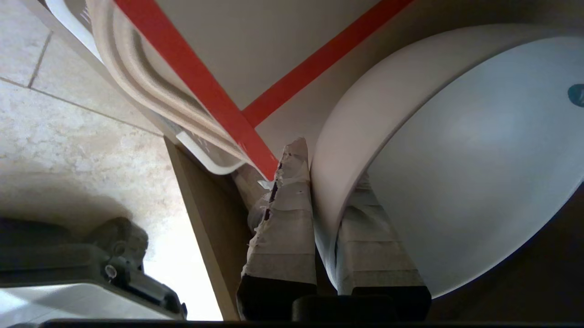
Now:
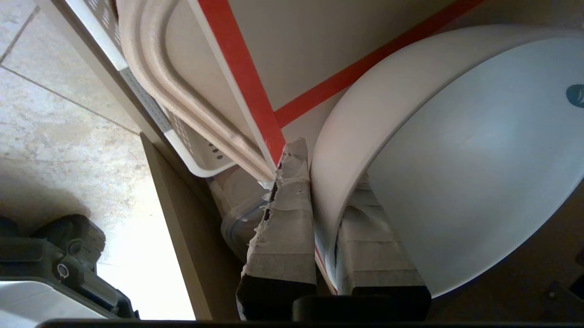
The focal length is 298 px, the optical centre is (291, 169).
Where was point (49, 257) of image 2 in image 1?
[96, 260]
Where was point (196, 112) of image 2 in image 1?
[190, 115]
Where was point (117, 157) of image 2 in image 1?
[147, 160]
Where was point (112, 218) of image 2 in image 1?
[152, 218]
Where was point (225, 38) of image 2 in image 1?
[161, 40]
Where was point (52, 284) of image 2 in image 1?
[102, 284]
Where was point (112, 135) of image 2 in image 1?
[140, 140]
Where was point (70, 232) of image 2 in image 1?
[116, 234]
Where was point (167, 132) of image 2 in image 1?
[178, 134]
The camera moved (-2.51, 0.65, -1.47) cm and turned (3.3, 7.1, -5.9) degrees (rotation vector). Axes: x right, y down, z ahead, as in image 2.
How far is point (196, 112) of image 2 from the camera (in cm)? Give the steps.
Match in image 1: (190, 115)
Lens distortion: small
With the camera's turn undone = (190, 115) rotated by (-3.3, -7.1, 5.9) degrees = (154, 118)
Parallax in x = 154 - 196 = -42 px
Pixels from centre = 154 - 291 = -137 px
Depth = (focal length × move right - pixels from centre × move ahead) / parallax = (298 × (-2.51) - (-137) × (-1.47)) / (-42) = (-747.98 - 201.39) / (-42) = -949.37 / (-42) = 22.6 cm
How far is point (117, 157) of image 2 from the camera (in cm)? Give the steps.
Match in image 1: (147, 160)
Lens distortion: small
With the camera's turn undone = (147, 160) rotated by (-3.3, -7.1, 5.9) degrees = (100, 159)
Parallax in x = 100 - 117 = -17 px
Pixels from centre = 100 - 291 = -191 px
Depth = (focal length × move right - pixels from centre × move ahead) / parallax = (298 × (-2.51) - (-191) × (-1.47)) / (-17) = (-747.98 - 280.77) / (-17) = -1028.75 / (-17) = 60.5 cm
